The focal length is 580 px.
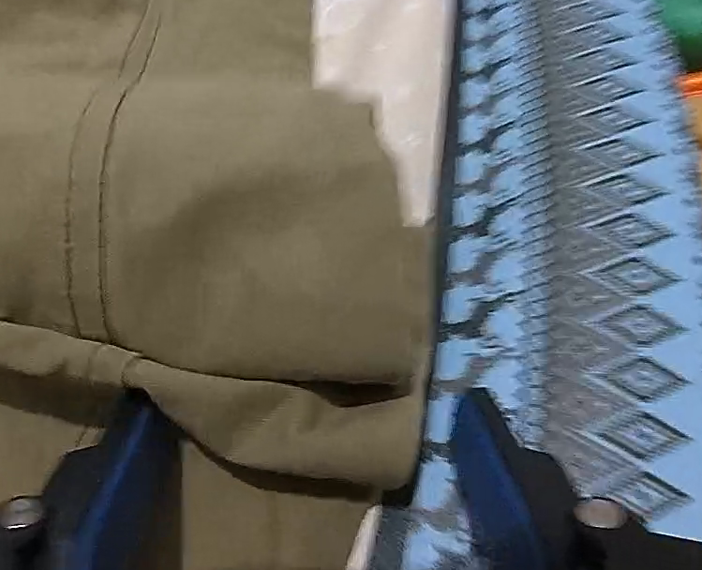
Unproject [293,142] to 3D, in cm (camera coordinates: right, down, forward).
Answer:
(-1.3, -3.2, 12.8)

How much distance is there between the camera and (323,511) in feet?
0.40

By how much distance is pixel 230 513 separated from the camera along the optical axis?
118mm

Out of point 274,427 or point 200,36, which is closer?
point 274,427

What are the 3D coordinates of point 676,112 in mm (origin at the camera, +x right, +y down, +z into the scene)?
(122, -62, 184)

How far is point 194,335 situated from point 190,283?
0.42 inches

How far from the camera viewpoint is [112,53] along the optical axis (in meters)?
0.17

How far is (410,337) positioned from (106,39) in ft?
0.49

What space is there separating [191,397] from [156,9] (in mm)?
156

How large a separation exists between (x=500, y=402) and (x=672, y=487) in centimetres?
5.1

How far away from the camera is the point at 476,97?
0.649 ft

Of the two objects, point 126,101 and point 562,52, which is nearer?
point 126,101

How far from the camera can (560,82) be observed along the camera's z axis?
195 millimetres

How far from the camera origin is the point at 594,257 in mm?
158

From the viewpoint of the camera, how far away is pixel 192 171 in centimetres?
11.6

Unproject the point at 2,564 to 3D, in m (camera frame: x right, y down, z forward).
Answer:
(-0.046, 0.039, 0.061)

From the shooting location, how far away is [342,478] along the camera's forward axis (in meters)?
0.12

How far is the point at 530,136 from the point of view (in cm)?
18.5

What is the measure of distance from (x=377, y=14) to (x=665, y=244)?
0.474ft

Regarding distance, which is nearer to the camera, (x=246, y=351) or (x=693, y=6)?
(x=246, y=351)
